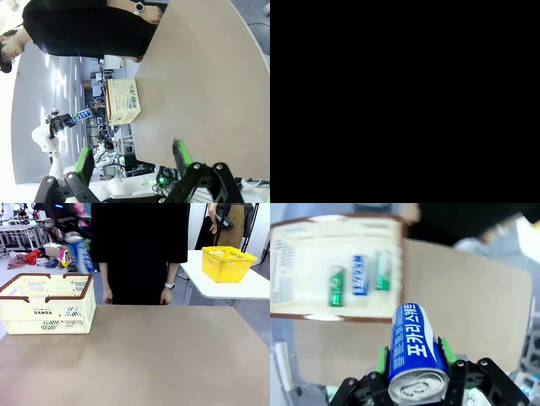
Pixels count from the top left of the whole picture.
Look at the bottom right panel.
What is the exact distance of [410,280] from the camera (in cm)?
52.0

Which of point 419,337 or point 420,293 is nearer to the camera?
point 419,337

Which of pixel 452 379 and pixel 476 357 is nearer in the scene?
pixel 452 379

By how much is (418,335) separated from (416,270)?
0.427m

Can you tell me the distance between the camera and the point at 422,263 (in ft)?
1.744

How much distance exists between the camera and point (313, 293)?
459 millimetres

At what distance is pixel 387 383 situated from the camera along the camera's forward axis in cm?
10.1

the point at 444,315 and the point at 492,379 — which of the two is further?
the point at 444,315

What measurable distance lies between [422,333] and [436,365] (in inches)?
1.54

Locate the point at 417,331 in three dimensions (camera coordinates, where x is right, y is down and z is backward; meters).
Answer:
(0.014, 0.021, -0.136)

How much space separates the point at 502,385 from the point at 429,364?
0.180 feet

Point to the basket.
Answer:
[295,266]

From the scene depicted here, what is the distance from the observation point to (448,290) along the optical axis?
0.580 meters

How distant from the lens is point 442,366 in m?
0.103

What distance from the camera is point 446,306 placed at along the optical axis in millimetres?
582

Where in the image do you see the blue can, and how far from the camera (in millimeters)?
[413, 352], 109 millimeters

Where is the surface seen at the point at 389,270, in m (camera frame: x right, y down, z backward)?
(-0.040, -0.115, -0.470)

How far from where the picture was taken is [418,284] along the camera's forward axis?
53.3cm

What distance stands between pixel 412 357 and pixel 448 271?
0.531 meters
